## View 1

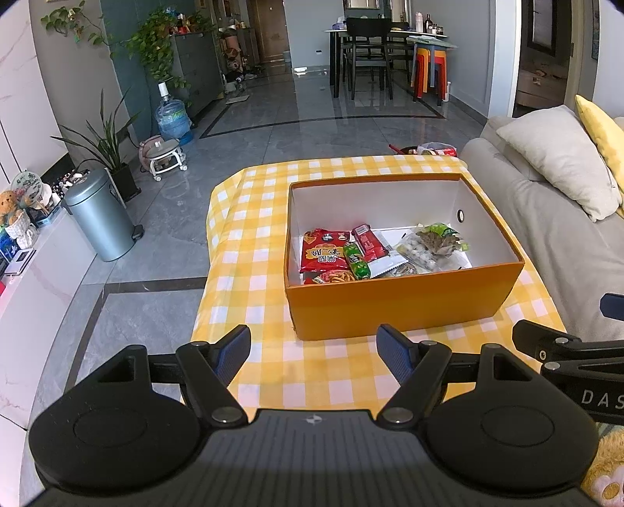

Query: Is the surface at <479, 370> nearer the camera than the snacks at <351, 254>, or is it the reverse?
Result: Of the surface at <479, 370> and the snacks at <351, 254>, the camera is closer to the surface at <479, 370>.
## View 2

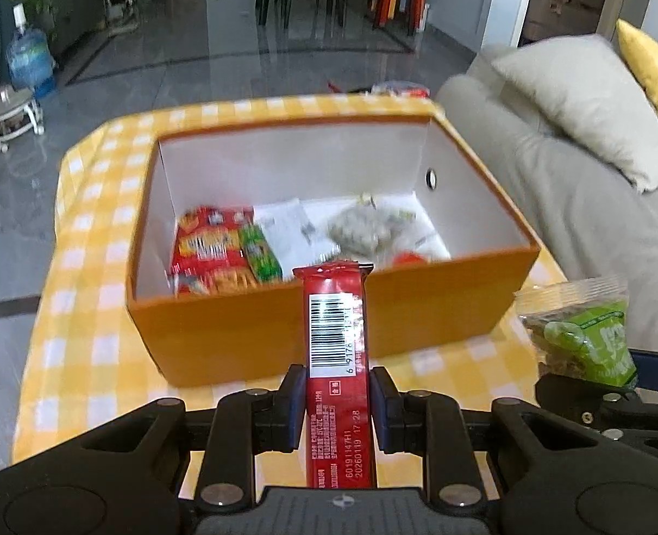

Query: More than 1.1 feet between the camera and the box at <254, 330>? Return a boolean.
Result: false
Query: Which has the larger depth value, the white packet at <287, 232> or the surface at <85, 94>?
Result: Of the white packet at <287, 232> and the surface at <85, 94>, the one sitting further away is the surface at <85, 94>.
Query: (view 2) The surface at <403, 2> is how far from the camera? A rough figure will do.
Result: From the lens, the surface at <403, 2> is about 7 feet away.
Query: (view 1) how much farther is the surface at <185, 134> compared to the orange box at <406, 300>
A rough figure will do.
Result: From the viewpoint, the surface at <185, 134> is farther than the orange box at <406, 300> by approximately 6 feet.
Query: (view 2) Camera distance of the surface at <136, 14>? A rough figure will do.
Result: By my estimate, the surface at <136, 14> is 10 feet from the camera.
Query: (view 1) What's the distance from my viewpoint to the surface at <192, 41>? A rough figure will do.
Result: The z-distance from the camera to the surface at <192, 41> is 7 feet.
